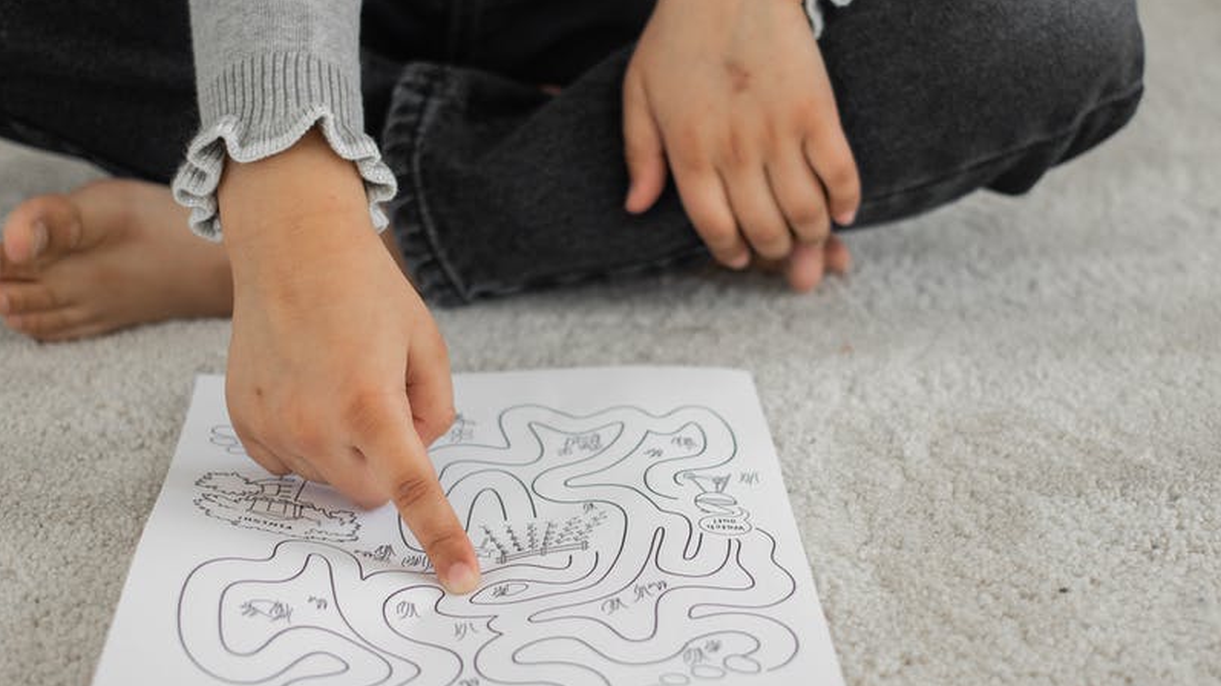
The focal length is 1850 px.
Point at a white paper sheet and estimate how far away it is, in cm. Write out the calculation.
Pixel: (510, 671)
Edges: (98, 663), (818, 605)
Span in the image = √((818 − 98)² + (663 − 605)²) = 722 px
Actual span ≈ 21.0 cm
Depth = focal length × actual span ÷ span in the image = 1850 × 21.0 ÷ 722 = 53.8 cm
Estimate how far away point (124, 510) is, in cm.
60.4
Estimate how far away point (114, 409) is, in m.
0.66
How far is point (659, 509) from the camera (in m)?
0.59
